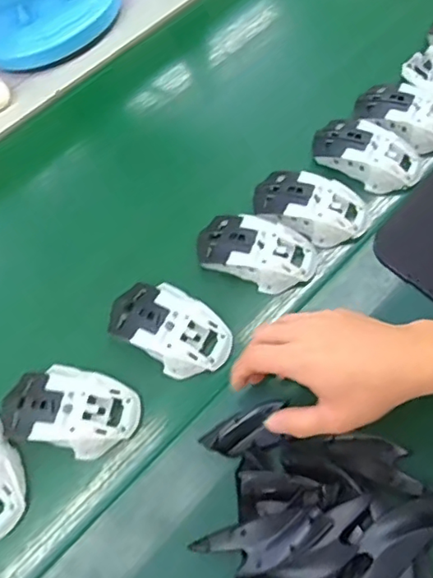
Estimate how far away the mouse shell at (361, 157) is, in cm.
56.1
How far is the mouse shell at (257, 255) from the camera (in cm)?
51.4
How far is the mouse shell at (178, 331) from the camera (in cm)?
48.1
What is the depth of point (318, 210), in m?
0.517
